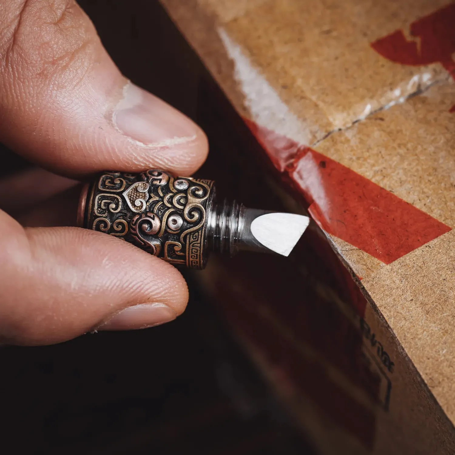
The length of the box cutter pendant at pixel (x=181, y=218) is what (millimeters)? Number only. 38
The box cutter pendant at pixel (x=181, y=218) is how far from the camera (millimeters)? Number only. 115
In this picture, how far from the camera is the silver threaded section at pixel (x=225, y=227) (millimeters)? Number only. 117
